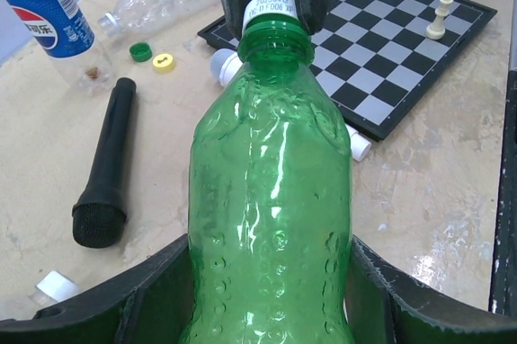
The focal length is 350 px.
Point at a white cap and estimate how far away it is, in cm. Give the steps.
Position in the image: (273, 2)
Edges: (244, 15), (294, 2)
Apparent size = sqrt((294 - 244)^2 + (15 - 2)^2) = 52 px
Physical size: about 2.1 cm
Distance = focal length * physical size / apparent size = 350 * 2.1 / 52 = 14.1 cm
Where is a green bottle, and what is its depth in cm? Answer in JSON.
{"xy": [267, 334], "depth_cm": 9.6}
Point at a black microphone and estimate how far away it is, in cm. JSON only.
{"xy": [99, 212], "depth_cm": 33.1}
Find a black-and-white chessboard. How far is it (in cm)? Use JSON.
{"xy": [377, 64], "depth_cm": 46.0}
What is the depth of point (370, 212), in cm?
36.9
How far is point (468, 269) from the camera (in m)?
0.33
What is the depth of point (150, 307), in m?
0.09
